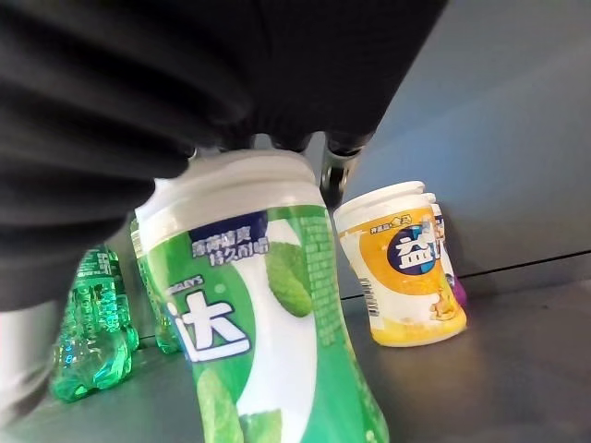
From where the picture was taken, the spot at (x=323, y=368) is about 67 mm away.
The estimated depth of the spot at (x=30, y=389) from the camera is 99 mm.
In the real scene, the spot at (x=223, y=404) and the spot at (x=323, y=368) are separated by 24 mm, point to point.
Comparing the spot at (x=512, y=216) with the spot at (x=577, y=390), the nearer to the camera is the spot at (x=577, y=390).
